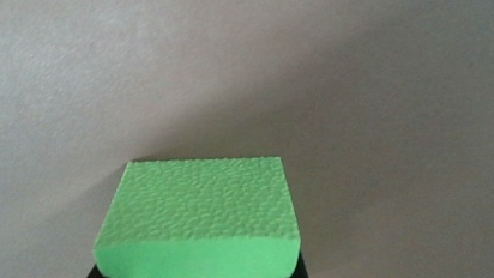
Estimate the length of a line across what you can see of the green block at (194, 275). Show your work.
Real size ≈ 5.3 cm
Opposite edges: (107, 275), (288, 275)
Size in pixels = 288 − 107 = 181 px
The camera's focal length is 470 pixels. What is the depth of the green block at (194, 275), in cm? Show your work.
Distance = focal length × real size / size in pixels = 470 × 5.3 / 181 = 13.8 cm
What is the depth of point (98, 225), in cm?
19.2
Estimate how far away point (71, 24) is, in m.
0.172
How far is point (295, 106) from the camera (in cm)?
18.2
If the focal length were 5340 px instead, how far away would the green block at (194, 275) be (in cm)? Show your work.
Distance = focal length × real size / size in pixels = 5340 × 5.3 / 181 = 156.4 cm
